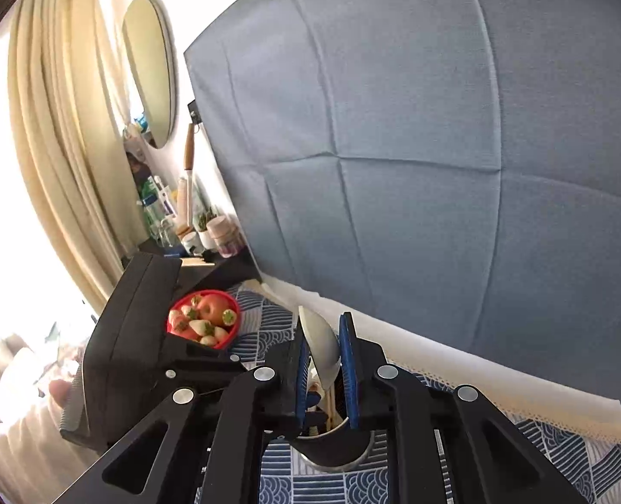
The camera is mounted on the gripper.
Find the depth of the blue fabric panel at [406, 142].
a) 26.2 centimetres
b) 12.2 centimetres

a)

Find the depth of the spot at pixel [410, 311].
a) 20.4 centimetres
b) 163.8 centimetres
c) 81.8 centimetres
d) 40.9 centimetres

d)

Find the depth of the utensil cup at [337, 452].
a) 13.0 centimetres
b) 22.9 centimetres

b)

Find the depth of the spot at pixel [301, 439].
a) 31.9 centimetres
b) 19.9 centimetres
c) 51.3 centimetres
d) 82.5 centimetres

b)

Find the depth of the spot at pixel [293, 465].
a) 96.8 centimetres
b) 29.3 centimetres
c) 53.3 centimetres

b)

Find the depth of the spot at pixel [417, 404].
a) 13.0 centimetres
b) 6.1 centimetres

b)

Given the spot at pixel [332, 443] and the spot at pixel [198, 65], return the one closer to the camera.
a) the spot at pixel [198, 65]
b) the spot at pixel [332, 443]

b)

